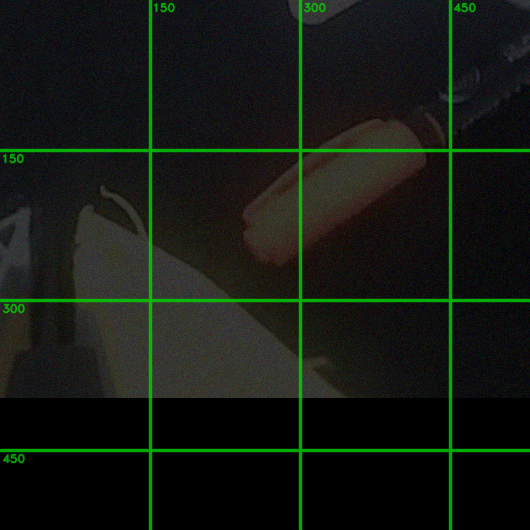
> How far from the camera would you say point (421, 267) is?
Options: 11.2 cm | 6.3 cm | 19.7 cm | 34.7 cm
19.7 cm
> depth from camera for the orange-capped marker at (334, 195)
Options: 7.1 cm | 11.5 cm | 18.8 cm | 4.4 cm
18.8 cm
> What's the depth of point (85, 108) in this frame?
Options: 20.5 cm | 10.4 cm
20.5 cm
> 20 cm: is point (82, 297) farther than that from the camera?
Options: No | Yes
No
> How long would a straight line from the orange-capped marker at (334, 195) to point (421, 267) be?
2.6 cm
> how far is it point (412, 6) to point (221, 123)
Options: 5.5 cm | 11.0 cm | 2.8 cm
5.5 cm
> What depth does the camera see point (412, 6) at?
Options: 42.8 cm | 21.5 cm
21.5 cm
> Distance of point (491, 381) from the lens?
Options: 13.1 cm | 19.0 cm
19.0 cm
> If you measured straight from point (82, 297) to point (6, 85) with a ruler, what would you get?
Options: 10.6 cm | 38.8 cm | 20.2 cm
10.6 cm
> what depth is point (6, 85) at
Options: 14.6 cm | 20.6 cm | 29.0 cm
20.6 cm
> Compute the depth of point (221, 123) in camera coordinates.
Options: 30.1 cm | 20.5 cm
20.5 cm
